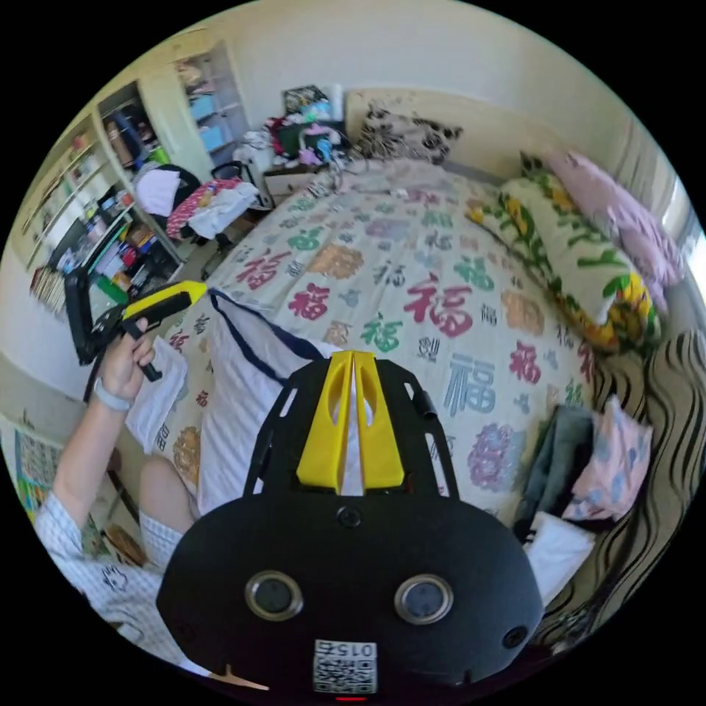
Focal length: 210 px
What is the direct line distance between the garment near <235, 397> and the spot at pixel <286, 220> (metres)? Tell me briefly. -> Around 0.802 m, point to point.
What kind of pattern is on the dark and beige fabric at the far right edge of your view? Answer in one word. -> Wavy
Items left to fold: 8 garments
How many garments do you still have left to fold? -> I have 8 garments left to fold.
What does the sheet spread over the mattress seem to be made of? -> It seems to be made of woven fabric.
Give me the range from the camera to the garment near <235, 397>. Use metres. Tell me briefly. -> Roughly 0.479 m from the viewpoint.
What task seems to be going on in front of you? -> Handling or folding clothes
